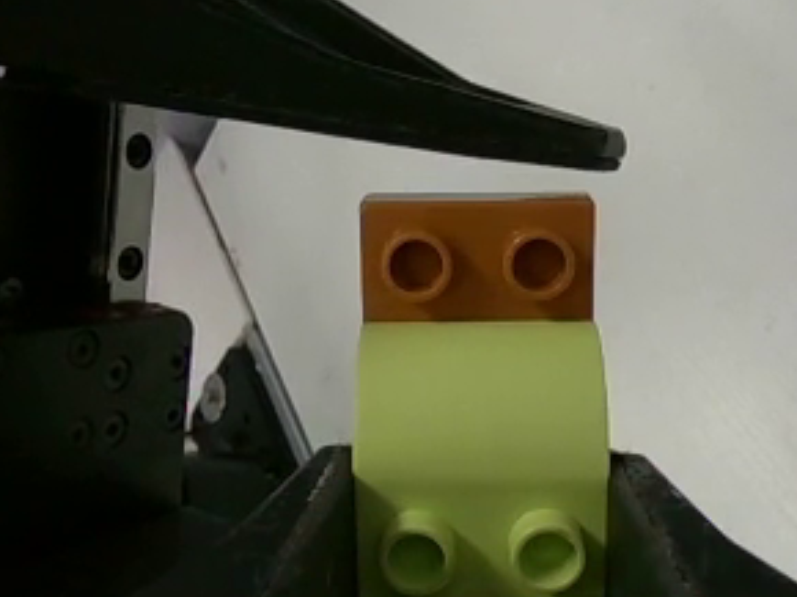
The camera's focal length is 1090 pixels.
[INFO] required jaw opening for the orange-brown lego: 16 millimetres
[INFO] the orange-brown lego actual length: 31 millimetres
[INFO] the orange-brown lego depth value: 141 millimetres
